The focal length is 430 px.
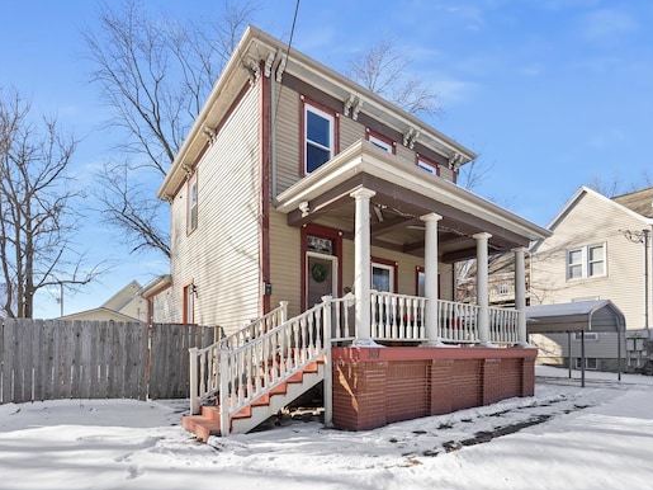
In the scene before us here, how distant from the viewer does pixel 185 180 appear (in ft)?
46.5

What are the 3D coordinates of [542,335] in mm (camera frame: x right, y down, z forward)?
(10015, 4222, 19915)

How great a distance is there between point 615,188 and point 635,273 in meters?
18.1

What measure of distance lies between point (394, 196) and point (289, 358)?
305 centimetres

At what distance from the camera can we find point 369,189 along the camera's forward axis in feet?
21.7

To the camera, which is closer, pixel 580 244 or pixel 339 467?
pixel 339 467

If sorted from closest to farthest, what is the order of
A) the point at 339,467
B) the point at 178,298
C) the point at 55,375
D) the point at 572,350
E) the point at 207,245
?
the point at 339,467
the point at 55,375
the point at 207,245
the point at 178,298
the point at 572,350

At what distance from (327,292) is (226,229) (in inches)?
113

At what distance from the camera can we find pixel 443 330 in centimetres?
805

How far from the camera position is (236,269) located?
30.5ft

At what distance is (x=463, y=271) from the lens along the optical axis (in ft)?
89.7

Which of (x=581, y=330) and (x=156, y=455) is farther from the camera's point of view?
(x=581, y=330)

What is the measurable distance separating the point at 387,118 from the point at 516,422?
7.50 metres

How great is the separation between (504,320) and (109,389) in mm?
8522

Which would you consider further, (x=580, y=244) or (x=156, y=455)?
(x=580, y=244)

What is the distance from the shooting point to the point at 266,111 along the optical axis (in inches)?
336

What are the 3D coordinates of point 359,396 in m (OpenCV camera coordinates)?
(0.47, 2.16, 6.06)

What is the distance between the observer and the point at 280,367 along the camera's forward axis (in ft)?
20.4

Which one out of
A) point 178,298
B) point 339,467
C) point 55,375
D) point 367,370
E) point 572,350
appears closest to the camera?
point 339,467

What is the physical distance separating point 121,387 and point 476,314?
300 inches

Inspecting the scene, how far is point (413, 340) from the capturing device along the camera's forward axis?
24.4 feet

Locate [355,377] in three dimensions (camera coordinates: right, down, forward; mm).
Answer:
(418, 1919, 6159)

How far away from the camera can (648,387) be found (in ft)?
37.8
